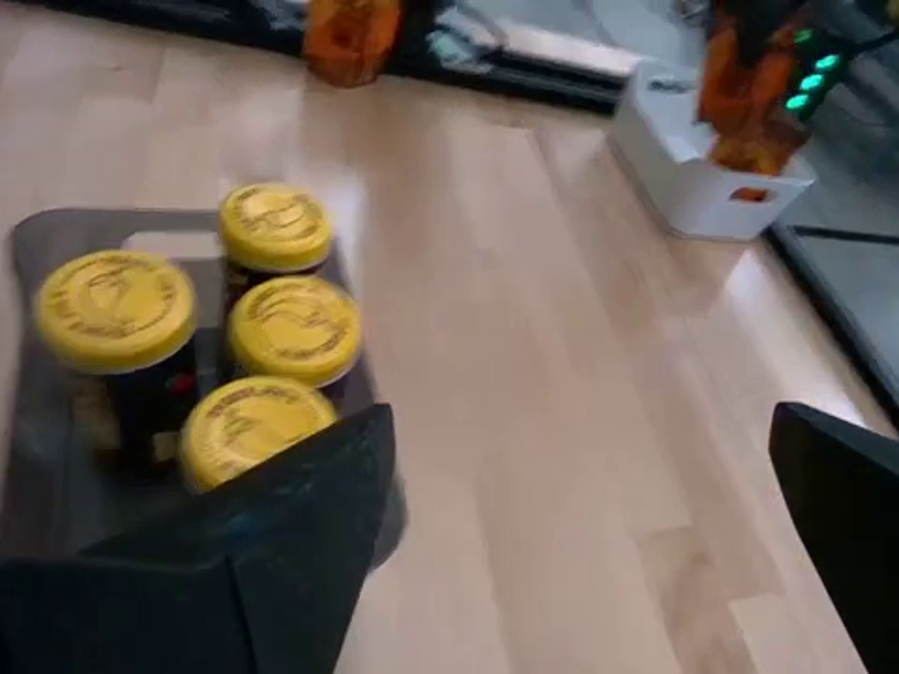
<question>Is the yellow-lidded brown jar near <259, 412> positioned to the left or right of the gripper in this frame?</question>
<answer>left</answer>
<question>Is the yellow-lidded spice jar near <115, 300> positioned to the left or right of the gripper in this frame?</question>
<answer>left</answer>
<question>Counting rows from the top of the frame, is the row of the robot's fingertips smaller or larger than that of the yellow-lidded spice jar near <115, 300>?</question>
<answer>larger</answer>
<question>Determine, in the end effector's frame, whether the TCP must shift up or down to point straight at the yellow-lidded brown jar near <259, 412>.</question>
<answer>down</answer>
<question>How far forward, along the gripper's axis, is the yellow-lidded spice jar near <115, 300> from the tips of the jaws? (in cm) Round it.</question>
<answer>about 12 centimeters</answer>
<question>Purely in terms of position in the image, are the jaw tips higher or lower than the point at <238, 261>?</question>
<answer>lower</answer>
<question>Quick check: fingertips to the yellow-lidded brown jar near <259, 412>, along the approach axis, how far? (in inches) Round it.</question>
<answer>about 4 inches</answer>
